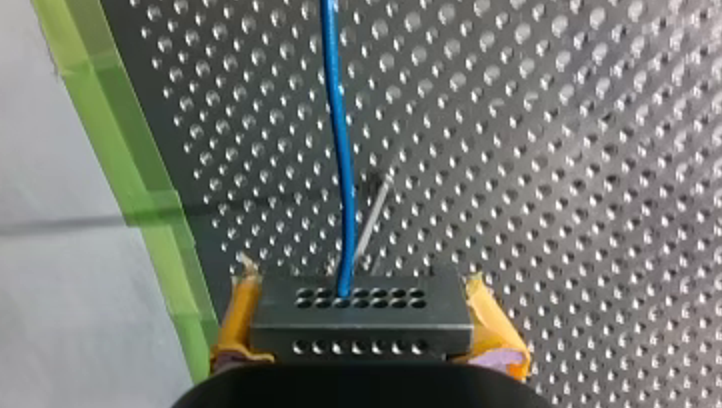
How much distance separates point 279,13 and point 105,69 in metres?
0.13

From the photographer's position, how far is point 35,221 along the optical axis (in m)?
0.48

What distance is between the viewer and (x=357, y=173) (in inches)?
15.90

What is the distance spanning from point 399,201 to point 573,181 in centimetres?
11.1

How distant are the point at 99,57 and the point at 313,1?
155 mm

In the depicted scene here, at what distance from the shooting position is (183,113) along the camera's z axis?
0.41m

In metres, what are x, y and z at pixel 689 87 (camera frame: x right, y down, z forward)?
(0.183, -0.065, 0.343)

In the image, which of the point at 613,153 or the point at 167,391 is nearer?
the point at 613,153

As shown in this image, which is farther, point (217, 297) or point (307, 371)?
point (217, 297)

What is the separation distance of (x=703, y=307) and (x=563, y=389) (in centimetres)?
11.2

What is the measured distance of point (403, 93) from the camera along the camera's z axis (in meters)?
0.38

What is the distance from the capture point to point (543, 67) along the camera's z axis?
0.35 metres

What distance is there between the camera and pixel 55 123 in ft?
1.43

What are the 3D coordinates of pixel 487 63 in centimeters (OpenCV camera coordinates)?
(7.4, -8.3, 35.8)

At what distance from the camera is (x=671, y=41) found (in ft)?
1.10

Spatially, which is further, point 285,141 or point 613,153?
point 285,141

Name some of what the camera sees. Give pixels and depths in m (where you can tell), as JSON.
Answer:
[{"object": "connector", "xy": [363, 325], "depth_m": 0.109}, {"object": "thin post", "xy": [369, 227]}]

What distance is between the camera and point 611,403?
443 millimetres
